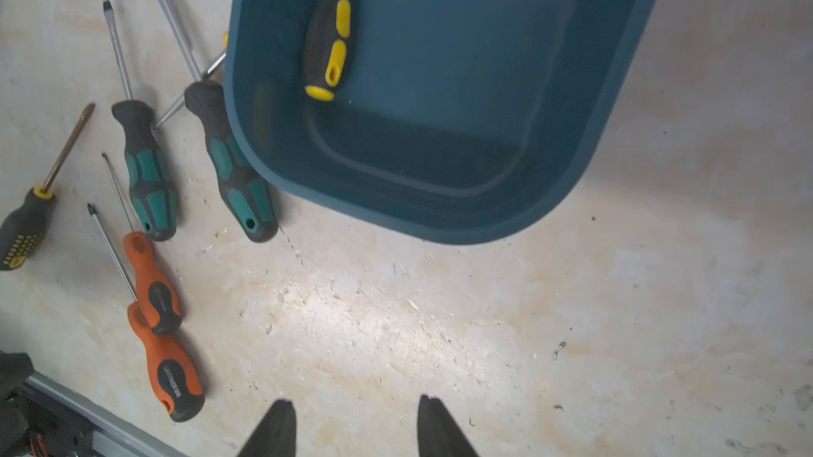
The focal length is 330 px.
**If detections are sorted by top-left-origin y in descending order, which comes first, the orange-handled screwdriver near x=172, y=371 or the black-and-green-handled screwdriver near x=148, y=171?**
the orange-handled screwdriver

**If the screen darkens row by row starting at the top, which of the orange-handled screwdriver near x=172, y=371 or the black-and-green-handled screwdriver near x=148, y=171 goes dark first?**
the black-and-green-handled screwdriver

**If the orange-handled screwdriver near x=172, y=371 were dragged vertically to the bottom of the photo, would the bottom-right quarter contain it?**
no

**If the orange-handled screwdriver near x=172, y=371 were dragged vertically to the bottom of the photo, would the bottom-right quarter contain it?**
no

